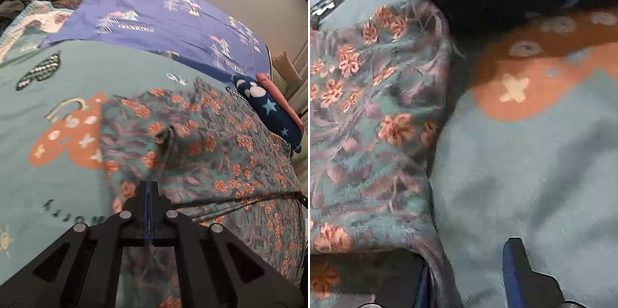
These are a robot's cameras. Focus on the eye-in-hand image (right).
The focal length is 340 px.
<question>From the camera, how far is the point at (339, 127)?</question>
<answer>The point at (339, 127) appears at a camera distance of 0.177m.</answer>
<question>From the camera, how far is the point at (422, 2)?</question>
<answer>The point at (422, 2) appears at a camera distance of 0.174m.</answer>
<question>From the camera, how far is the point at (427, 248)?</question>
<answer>The point at (427, 248) appears at a camera distance of 0.112m.</answer>
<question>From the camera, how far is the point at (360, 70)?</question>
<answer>The point at (360, 70) appears at a camera distance of 0.202m.</answer>
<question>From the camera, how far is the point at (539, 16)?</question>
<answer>The point at (539, 16) appears at a camera distance of 0.193m.</answer>
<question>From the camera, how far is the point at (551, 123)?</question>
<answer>The point at (551, 123) appears at a camera distance of 0.150m.</answer>
